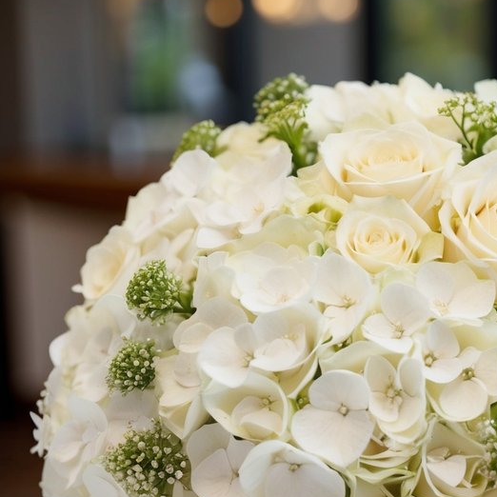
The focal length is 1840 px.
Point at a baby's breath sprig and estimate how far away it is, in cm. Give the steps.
Pixel: (286, 117)
Edges: (274, 78), (304, 166)
Apparent span = √((304 - 274)² + (166 - 78)²) = 93 px
Physical span ≈ 3.9 cm
Distance = focal length × physical span / apparent span = 1840 × 3.9 / 93 = 77.2 cm
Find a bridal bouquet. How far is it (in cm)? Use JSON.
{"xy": [396, 428], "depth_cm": 67.0}
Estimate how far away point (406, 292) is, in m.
0.69
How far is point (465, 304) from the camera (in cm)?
69.6
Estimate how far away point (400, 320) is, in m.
0.69
